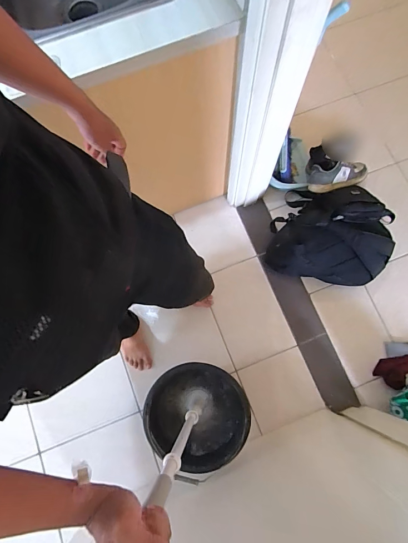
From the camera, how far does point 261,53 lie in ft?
2.38

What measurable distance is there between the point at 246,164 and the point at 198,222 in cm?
33.8

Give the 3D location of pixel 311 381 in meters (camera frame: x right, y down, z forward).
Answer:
(0.409, 0.419, 1.252)

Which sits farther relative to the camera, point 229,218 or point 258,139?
point 229,218

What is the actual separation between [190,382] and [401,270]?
974 millimetres

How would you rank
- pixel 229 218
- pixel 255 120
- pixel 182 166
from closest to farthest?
1. pixel 255 120
2. pixel 182 166
3. pixel 229 218

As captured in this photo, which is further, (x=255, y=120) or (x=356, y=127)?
(x=356, y=127)

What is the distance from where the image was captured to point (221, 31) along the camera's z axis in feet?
2.25

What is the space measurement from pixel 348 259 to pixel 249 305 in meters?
0.42

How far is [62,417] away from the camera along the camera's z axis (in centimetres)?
119.3

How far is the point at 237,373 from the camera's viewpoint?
1271 millimetres

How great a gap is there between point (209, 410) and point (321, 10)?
1.08 meters

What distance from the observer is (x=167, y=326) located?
1336 mm

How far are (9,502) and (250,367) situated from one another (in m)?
1.01

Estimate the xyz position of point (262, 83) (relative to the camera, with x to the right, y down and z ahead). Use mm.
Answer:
(146, -474, 826)

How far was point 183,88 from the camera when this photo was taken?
0.87m

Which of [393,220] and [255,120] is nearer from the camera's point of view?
[255,120]

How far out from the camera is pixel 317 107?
1.52 metres

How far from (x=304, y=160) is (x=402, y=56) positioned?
0.79 meters

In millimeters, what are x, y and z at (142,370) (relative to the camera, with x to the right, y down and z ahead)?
(-242, 385, 1279)

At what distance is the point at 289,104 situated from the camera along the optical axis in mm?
908

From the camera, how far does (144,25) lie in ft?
2.23

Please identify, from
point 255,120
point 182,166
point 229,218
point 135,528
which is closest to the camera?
point 135,528
